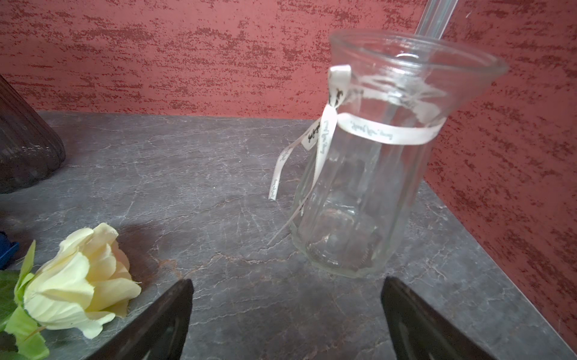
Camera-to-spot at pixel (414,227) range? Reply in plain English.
That's 25.3 cm.
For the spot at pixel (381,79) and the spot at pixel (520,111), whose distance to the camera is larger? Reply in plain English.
the spot at pixel (520,111)
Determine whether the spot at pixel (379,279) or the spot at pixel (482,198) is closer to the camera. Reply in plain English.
It's the spot at pixel (379,279).
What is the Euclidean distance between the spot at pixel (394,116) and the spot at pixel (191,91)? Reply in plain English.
roughly 40.9 cm
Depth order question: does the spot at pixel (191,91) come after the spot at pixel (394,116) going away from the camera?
yes
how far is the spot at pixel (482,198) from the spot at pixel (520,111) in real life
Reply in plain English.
Best guess: 11.6 cm.
